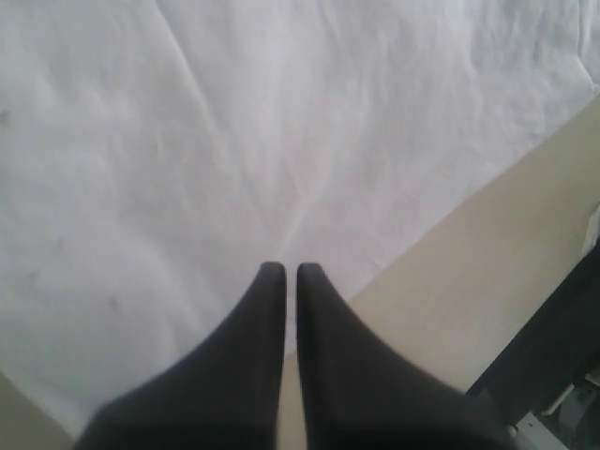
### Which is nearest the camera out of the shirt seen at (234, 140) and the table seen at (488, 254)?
The shirt.

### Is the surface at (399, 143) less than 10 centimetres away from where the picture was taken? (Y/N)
N.

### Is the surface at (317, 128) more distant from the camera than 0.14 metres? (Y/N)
Y.

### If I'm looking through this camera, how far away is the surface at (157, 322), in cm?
Approx. 19.4 centimetres.

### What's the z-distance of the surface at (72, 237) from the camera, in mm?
Approx. 168 millimetres.

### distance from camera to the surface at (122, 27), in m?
Approx. 0.163 metres.

